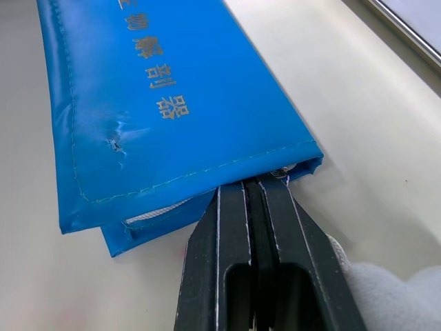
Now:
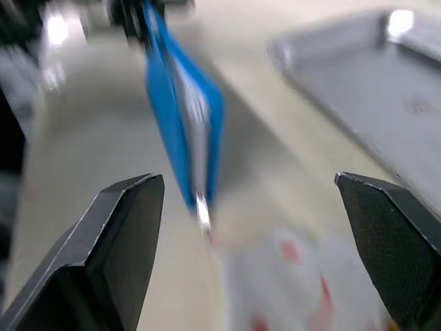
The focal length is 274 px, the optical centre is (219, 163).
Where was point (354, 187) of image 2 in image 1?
on the gripper
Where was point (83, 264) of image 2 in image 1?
on the gripper
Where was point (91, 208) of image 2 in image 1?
on the gripper
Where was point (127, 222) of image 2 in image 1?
on the gripper
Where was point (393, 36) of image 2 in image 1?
out of view
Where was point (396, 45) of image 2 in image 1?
out of view
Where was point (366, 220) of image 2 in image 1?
on the gripper
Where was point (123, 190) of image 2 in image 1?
on the gripper
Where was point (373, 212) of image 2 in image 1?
on the gripper
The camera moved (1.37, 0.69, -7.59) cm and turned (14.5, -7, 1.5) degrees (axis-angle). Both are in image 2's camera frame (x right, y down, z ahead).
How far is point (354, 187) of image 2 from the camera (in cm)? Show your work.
Match in image 1: it moves with the camera, so can't triangulate
Depth ≈ 9.0 cm
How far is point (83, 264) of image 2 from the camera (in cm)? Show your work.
Match in image 1: it moves with the camera, so can't triangulate
Depth ≈ 5.4 cm
